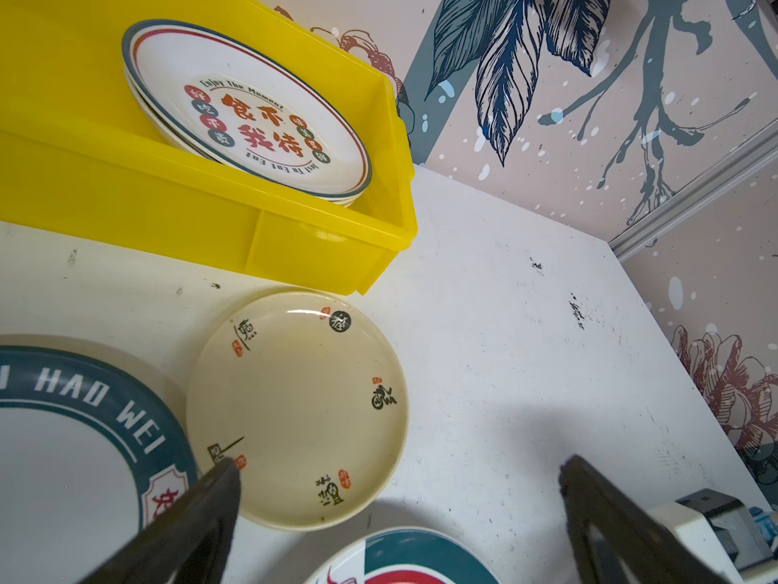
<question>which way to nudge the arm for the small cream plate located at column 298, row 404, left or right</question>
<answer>Left.</answer>
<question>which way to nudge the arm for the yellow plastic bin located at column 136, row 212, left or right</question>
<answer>Left.</answer>
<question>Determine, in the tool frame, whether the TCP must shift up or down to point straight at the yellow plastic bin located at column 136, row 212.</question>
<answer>Up.</answer>
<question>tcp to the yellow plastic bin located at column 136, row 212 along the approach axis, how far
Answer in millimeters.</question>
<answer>About 144 millimeters.</answer>
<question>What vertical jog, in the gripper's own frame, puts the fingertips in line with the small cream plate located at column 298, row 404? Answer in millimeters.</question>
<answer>Down 88 millimeters.</answer>
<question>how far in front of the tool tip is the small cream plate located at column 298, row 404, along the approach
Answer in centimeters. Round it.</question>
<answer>About 11 centimeters.</answer>
